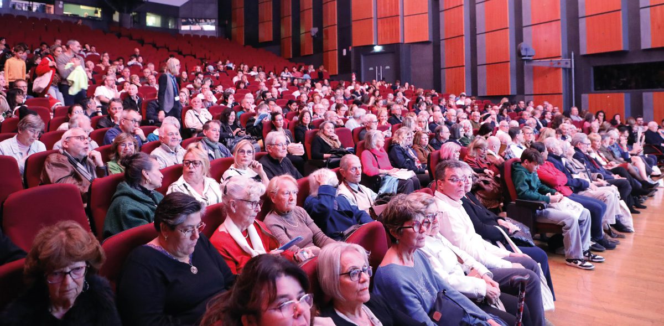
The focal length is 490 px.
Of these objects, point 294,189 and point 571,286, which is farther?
point 571,286

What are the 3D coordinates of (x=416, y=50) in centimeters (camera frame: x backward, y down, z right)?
(-1173, -270, 203)

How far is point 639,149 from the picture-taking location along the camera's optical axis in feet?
19.0

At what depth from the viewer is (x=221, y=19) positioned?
15.7 metres

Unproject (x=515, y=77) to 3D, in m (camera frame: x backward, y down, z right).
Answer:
(-10.09, -1.77, 3.79)

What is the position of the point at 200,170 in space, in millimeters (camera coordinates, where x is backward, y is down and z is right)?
(-2352, 37, -633)

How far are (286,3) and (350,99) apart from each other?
665 cm

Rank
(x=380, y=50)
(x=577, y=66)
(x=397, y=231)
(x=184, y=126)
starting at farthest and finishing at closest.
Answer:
(x=380, y=50) → (x=577, y=66) → (x=184, y=126) → (x=397, y=231)

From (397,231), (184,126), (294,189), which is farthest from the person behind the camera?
(184,126)

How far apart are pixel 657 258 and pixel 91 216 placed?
3331 millimetres

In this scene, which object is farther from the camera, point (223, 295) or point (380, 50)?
point (380, 50)

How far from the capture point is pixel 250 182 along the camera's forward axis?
1834 mm

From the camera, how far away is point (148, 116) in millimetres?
4492

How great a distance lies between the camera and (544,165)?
143 inches

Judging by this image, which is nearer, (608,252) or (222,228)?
(222,228)

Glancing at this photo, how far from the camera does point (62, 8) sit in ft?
41.8

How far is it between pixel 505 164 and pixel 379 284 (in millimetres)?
2093

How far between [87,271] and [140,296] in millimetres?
157

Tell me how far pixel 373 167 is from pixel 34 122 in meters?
2.20

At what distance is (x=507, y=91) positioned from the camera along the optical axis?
33.1ft

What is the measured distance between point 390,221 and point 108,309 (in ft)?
3.20

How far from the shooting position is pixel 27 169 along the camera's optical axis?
249 centimetres

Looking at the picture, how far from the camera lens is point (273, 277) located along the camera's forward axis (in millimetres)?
1021
